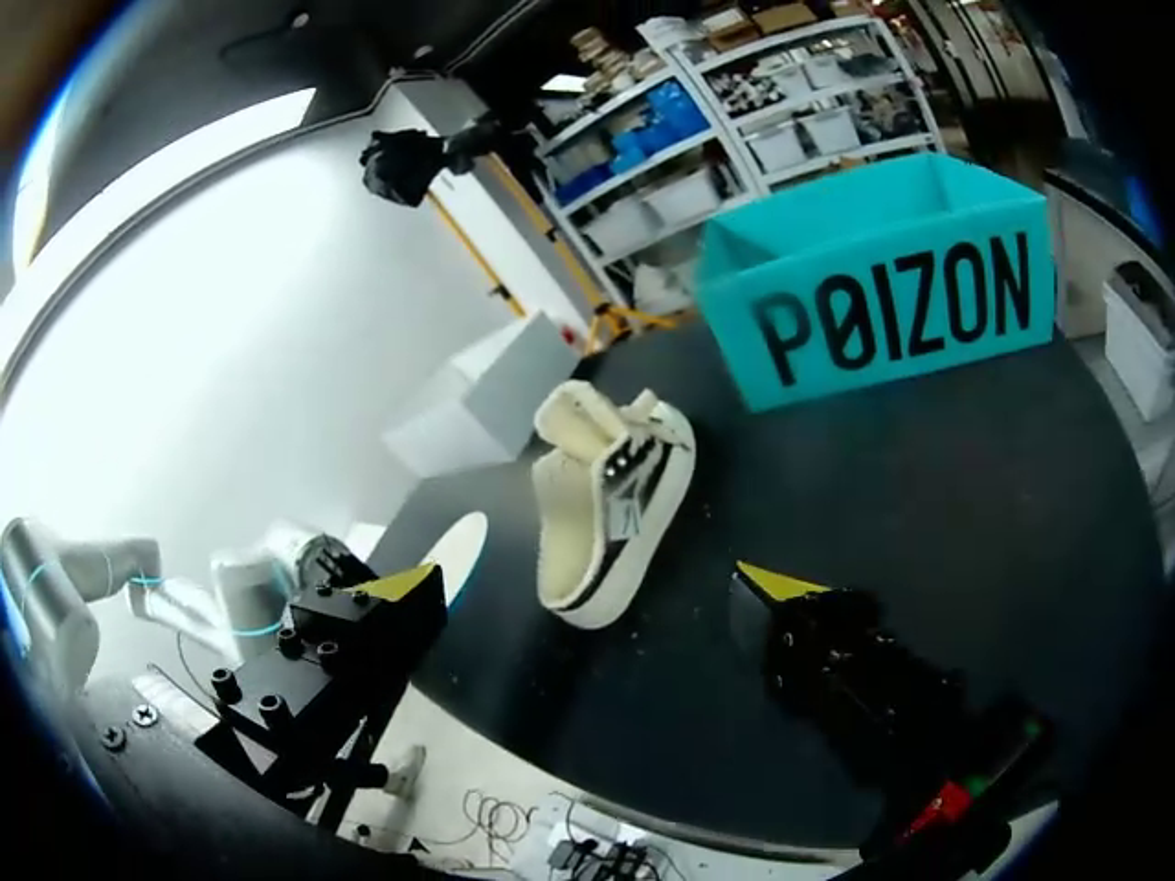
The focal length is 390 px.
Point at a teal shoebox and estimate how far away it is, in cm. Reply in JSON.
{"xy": [874, 274], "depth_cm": 23.8}
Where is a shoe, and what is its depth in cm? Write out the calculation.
Position in the image: (617, 468)
Edges: (602, 626), (617, 408)
Size in the image = sqrt((617 - 602)^2 + (626 - 408)^2) = 219 px
True size: about 19.7 cm
Distance from the camera = focal length * true size / size in the image = 390 * 19.7 / 219 = 35.1 cm
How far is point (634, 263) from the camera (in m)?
2.51
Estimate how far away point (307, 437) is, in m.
1.34
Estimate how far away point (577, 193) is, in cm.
210.1
